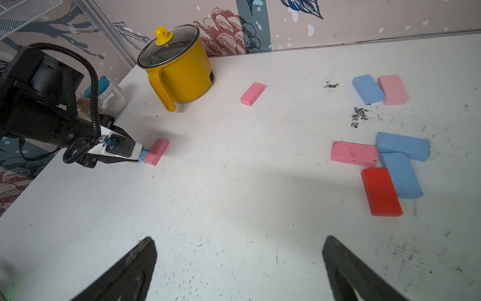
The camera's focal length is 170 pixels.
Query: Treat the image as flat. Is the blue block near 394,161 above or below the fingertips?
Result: above
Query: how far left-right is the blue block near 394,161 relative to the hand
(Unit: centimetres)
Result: right 22.5 centimetres
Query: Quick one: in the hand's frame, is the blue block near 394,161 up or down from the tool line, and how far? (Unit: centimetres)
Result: down 3.7 centimetres
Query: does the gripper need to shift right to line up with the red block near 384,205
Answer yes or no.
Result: yes
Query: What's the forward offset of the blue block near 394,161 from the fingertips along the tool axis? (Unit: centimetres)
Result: 15.2 centimetres
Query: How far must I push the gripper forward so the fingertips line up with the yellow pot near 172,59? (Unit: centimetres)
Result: 35.6 centimetres
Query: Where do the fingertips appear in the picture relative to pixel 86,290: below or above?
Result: above
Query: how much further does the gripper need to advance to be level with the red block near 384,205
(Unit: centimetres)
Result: 10.8 centimetres
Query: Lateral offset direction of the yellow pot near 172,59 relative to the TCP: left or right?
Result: left
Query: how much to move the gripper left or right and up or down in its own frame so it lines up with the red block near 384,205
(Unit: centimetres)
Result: right 19.2 centimetres / down 7.4 centimetres
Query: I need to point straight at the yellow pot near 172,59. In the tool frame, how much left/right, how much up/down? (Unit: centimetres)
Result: left 15.1 centimetres / up 8.7 centimetres
